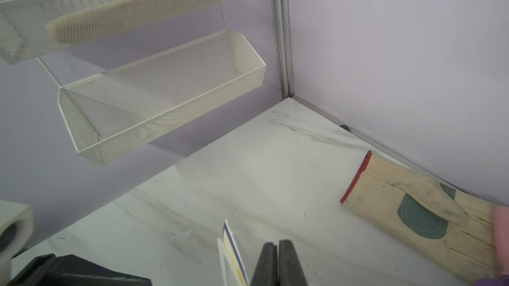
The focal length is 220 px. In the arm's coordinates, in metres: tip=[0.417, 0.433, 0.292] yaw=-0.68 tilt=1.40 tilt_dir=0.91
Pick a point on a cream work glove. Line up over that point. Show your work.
Cream work glove: at (406, 198)
Spot straight below the gripper: below the picture
Gap right in the picture ≈ 0.203 m
Gap up in the picture ≈ 0.195 m
Picture right, in the arm's axes = (cos(yaw), sin(yaw)) = (cos(-0.68), sin(-0.68)) = (0.778, -0.629)
Picture up, in the arm's axes = (-sin(yaw), cos(yaw)) = (0.629, 0.778)
Move = gap right × picture right + gap up × picture up = 0.203 × (0.778, -0.629) + 0.195 × (0.629, 0.778) = (0.281, 0.024) m
Target = tip + move = (0.417, 0.433) + (0.281, 0.024) = (0.698, 0.457) m
Distance to move = √(0.281² + 0.024²) = 0.282 m
Lined up to begin with (within 0.02 m)? 0.282 ≥ 0.02, so no
